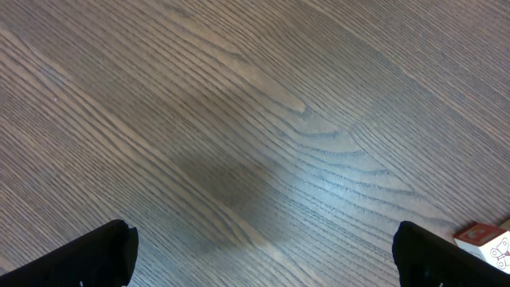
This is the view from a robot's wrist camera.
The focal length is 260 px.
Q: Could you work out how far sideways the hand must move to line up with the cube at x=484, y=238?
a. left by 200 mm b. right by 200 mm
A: b
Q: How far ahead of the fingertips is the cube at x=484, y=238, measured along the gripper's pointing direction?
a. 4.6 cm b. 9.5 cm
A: b
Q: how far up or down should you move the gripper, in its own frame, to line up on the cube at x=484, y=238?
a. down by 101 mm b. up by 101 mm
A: a
